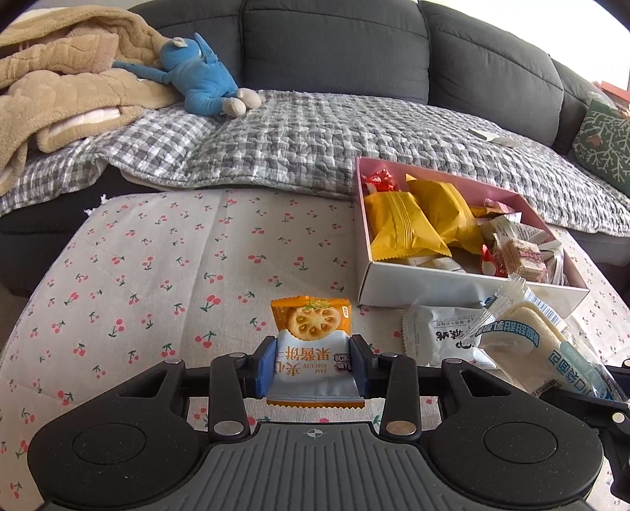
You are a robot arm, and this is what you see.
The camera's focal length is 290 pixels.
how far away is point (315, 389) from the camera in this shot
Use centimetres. 13.1 cm
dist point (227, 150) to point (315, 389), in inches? 14.0 in
